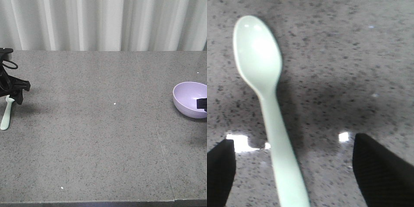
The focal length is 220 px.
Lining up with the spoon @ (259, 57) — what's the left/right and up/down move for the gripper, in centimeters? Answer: left: 2.5 and up: 3.8
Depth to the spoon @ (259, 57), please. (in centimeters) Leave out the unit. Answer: 16.5
